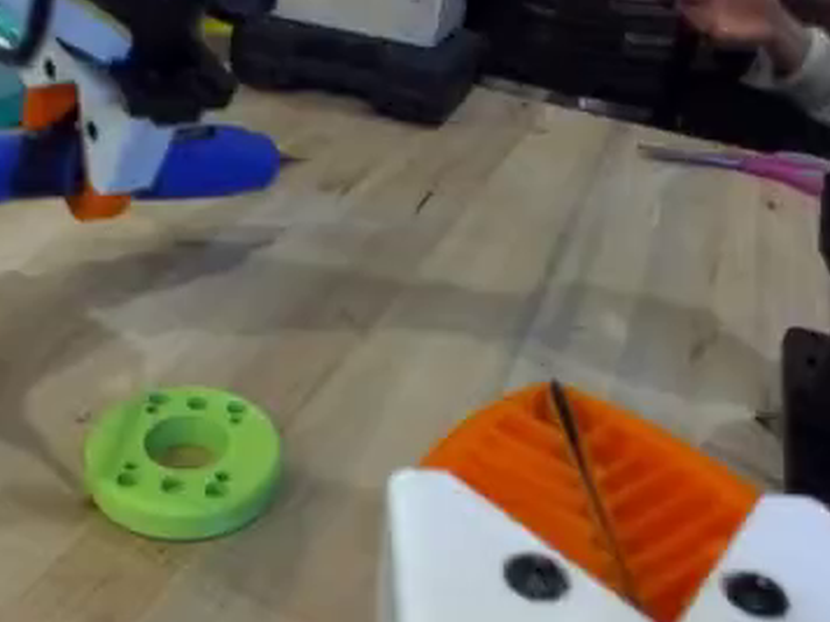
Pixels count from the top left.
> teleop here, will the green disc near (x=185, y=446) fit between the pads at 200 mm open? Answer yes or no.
yes
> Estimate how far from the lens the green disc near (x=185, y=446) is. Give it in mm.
404
